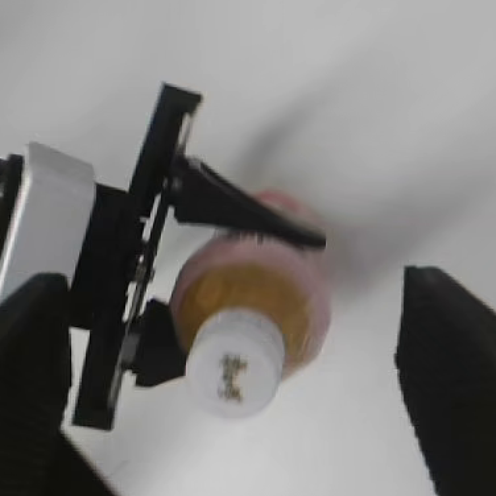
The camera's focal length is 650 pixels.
how wide would u say the bottle seen at (x=260, y=286) is
Use centimeters. Just the number.
6.6
what depth is the cap seen at (x=235, y=364) at
Use centimeters. Just the number.
21.4
